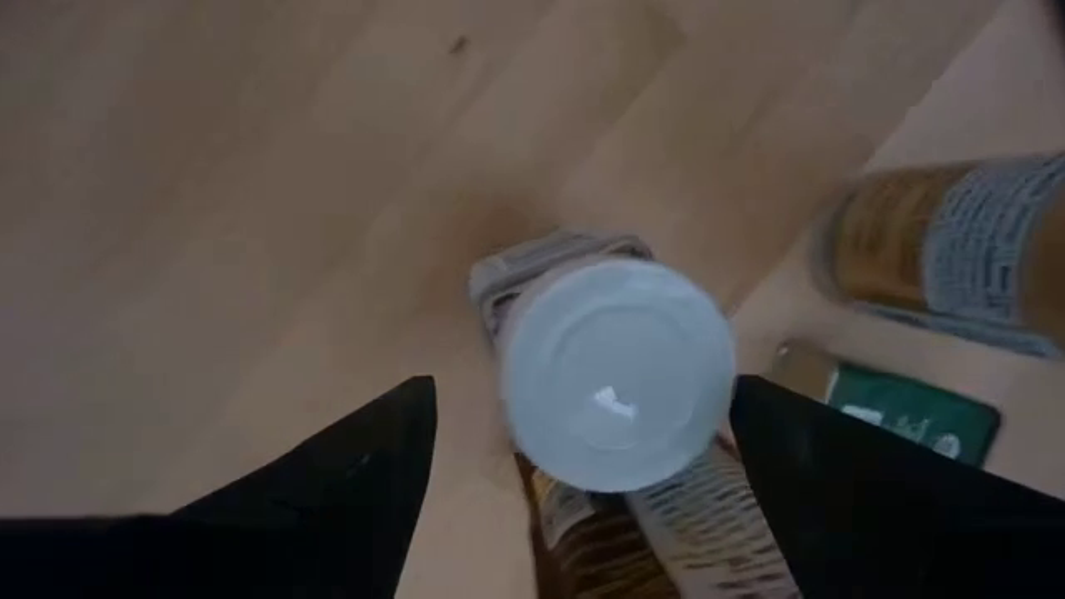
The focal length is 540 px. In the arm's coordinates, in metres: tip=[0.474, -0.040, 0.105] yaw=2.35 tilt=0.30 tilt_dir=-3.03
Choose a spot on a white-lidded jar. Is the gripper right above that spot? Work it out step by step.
White-lidded jar: at (618, 375)
Going straight down, the gripper lands at: (586, 398)
Offset right in the picture: about 0.005 m
Offset up in the picture: about 0.006 m
Picture right, in the arm's axes = (cos(yaw), sin(yaw)) = (cos(2.35), sin(2.35)) = (-0.703, 0.711)
Picture up, in the arm's axes = (-sin(yaw), cos(yaw)) = (-0.711, -0.703)
Move = offset right * picture right + offset up * picture up = 0.005 * (-0.703, 0.711) + 0.006 * (-0.711, -0.703) = (-0.008, -0.001) m
New position = tip + move = (0.474, -0.040) + (-0.008, -0.001) = (0.466, -0.041) m
Length of the move = sqrt((-0.008)^2 + (-0.001)^2) = 0.008 m
Lined up (within 0.02 m)? 0.008 < 0.02, so yes
